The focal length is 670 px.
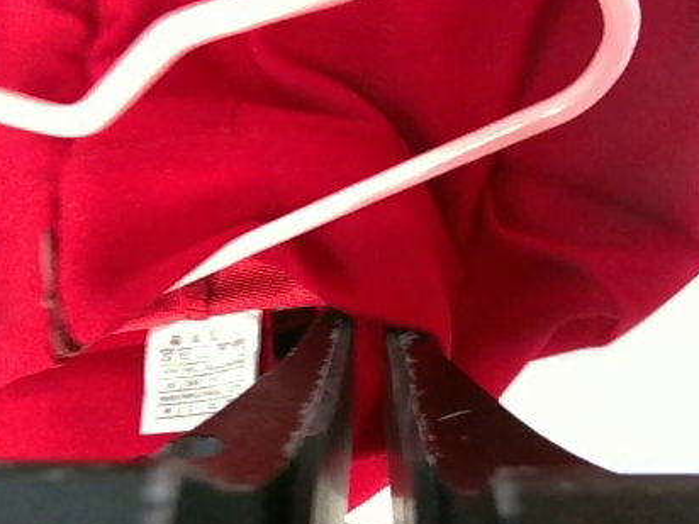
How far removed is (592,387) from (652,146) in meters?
0.062

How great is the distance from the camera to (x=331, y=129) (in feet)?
0.524

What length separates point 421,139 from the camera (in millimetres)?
164

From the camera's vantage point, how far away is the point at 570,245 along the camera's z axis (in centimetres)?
16.5

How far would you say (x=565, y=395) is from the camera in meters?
0.171

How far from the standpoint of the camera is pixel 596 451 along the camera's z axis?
0.549 ft

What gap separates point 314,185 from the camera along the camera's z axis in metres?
0.158

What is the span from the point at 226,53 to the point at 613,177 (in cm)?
10.0

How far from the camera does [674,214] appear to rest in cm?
16.5

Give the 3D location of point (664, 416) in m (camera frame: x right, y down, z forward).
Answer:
(0.078, 0.038, 0.159)

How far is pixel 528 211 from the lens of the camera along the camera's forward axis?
0.169 m

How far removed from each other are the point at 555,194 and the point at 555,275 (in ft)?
0.068

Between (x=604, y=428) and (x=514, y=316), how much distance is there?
0.038m

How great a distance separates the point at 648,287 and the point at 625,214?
20mm

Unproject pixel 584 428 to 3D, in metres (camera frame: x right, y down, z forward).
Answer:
(0.061, 0.043, 0.168)

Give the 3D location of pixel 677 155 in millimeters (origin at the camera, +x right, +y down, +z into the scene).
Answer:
(80, -26, 161)

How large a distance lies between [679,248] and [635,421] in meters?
0.045

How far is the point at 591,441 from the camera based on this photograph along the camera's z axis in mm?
168
